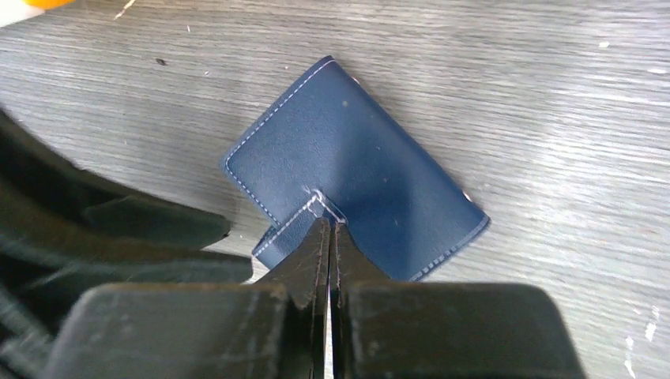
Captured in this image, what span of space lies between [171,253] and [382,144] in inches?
4.02

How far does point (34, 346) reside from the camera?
0.112 meters

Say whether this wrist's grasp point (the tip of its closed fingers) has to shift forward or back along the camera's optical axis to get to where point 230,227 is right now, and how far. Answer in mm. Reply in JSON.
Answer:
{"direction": "forward", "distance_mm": 58}

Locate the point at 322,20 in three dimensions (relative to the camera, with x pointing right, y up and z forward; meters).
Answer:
(-0.007, 0.081, 0.162)

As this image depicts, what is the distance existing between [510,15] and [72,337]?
0.554ft

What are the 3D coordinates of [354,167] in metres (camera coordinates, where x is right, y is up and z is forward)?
(0.008, 0.010, 0.149)

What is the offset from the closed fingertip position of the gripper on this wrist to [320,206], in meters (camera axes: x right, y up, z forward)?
(-0.004, 0.010, 0.003)

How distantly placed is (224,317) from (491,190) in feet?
0.500

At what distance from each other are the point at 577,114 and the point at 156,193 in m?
0.233

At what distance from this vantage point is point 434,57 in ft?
0.500

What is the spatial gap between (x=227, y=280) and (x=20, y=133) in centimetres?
10.6

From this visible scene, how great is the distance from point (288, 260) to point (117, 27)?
0.189m

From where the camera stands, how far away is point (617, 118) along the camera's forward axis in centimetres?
13.8

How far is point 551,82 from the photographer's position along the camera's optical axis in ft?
0.465

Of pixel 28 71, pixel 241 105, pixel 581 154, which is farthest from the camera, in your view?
pixel 28 71

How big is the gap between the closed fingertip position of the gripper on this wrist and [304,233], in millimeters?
13

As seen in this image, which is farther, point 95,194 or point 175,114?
point 175,114

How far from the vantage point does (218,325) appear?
32 millimetres

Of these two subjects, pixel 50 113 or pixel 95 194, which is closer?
pixel 95 194

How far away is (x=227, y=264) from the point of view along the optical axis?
170mm

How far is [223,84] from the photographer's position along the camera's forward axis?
0.186 meters

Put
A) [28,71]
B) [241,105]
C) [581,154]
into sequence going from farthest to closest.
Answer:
[28,71]
[241,105]
[581,154]

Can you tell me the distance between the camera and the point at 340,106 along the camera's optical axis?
0.147 m

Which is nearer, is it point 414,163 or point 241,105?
point 414,163

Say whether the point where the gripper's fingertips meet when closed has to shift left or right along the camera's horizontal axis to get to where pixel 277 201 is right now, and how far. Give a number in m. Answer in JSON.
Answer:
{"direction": "left", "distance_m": 0.024}

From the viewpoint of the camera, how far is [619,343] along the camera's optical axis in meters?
0.160

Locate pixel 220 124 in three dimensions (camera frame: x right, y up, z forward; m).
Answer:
(-0.066, 0.037, 0.192)
